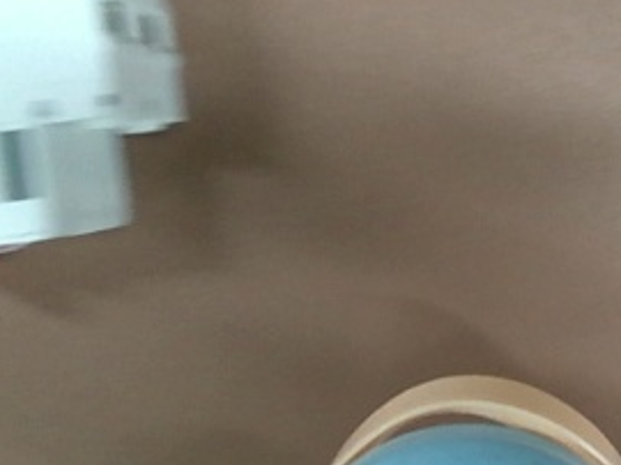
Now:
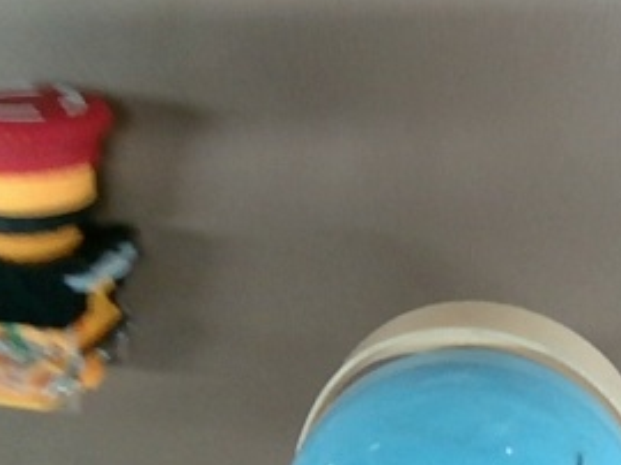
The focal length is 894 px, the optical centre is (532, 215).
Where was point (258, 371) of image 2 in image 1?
out of view
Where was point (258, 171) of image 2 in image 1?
out of view
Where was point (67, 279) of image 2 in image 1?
out of view
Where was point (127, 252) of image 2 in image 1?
out of view
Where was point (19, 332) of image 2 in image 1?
out of view
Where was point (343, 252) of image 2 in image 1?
out of view
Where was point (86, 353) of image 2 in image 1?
out of view
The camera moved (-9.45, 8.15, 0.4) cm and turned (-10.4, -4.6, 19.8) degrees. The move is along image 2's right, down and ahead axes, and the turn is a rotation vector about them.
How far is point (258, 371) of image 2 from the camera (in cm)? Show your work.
Match in image 1: out of view, so can't triangulate
Depth by eye ≈ 25.1 cm
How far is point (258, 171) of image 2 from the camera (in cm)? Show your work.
Match in image 1: out of view, so can't triangulate
Depth by eye ≈ 23.6 cm
